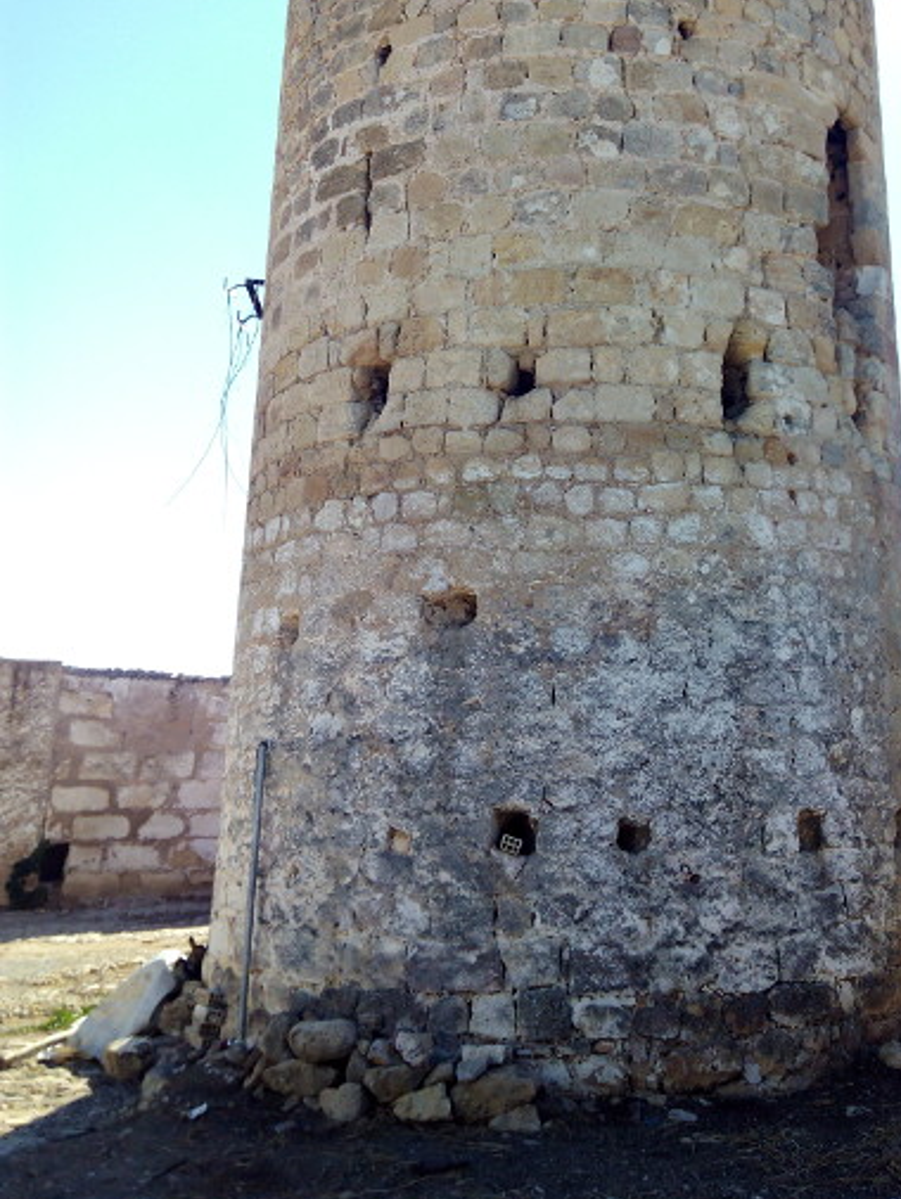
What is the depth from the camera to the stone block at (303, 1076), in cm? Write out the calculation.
Opposite edges: (263, 1071), (330, 1086)
Actual size across the line of sight ≈ 28.2 cm
Apparent size = √((330 − 263)² + (1086 − 1071)²) = 69 px
Focal length ≈ 1250 px
Depth = focal length × actual size ÷ apparent size = 1250 × 28.2 ÷ 69 = 510.9 cm
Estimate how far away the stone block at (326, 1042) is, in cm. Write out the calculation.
Opposite edges: (287, 1044), (358, 1040)
Actual size across the line of sight ≈ 29.3 cm
Apparent size = √((358 − 287)² + (1044 − 1040)²) = 71 px
Depth = focal length × actual size ÷ apparent size = 1250 × 29.3 ÷ 71 = 515.8 cm
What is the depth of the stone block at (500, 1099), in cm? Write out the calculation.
Opposite edges: (453, 1111), (534, 1080)
Actual size across the line of sight ≈ 33.8 cm
Apparent size = √((534 − 453)² + (1111 − 1080)²) = 87 px
Depth = focal length × actual size ÷ apparent size = 1250 × 33.8 ÷ 87 = 485.6 cm
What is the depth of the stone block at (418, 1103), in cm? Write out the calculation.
Opposite edges: (391, 1110), (450, 1100)
Actual size across the line of sight ≈ 23.3 cm
Apparent size = √((450 − 391)² + (1110 − 1100)²) = 60 px
Depth = focal length × actual size ÷ apparent size = 1250 × 23.3 ÷ 60 = 485.4 cm
